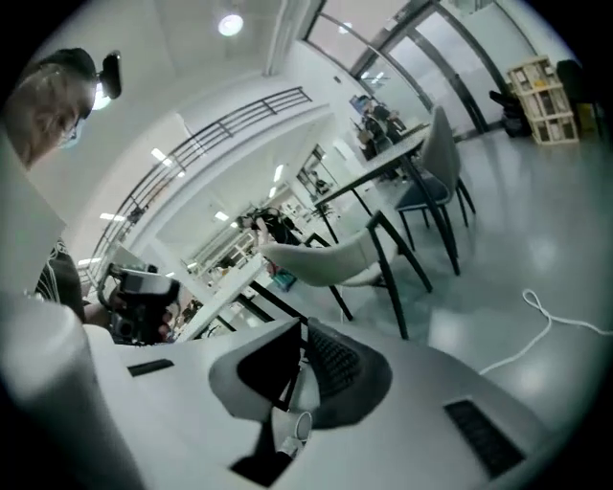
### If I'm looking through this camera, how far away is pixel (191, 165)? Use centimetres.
236.1cm.

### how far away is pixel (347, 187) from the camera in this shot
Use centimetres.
89.4cm.

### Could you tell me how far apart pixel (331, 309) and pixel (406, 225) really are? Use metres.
0.890m.

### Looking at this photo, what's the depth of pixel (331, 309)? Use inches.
46.5in.

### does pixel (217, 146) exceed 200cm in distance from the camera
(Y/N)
Y.

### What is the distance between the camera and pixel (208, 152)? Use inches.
96.8in.

